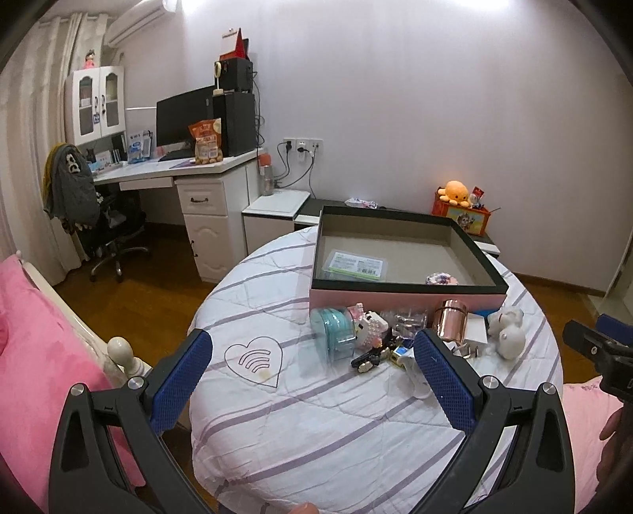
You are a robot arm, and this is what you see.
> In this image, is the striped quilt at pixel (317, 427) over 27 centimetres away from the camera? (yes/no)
no
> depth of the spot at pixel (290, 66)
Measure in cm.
112.2 centimetres
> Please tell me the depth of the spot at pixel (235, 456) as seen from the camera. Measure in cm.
15.7 centimetres
